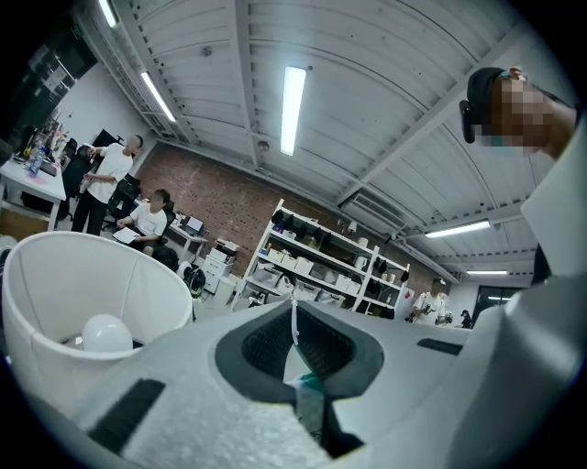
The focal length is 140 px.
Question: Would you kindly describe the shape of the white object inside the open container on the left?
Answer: It looks round, like a ball or a bulb.

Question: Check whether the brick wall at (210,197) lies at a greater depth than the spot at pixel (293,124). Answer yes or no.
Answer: yes

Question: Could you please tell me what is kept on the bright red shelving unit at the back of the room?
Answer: The shelving unit is white, holding boxes and bins.

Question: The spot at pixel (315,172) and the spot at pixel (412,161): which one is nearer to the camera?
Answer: the spot at pixel (412,161)

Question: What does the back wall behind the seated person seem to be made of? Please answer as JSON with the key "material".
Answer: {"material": "brick"}

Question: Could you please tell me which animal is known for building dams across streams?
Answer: The beaver.

